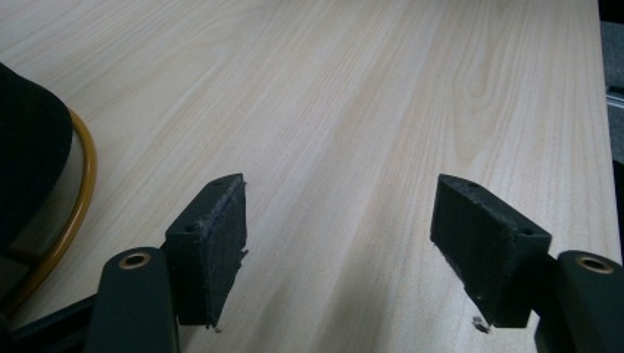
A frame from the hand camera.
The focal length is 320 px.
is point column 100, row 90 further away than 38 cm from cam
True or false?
false
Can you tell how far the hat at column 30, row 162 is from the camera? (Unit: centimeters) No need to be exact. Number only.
11
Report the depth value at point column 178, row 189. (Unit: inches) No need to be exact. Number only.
6
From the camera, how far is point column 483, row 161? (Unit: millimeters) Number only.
164
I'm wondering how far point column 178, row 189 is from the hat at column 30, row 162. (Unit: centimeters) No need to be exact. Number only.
6
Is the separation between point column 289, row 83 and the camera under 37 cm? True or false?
true
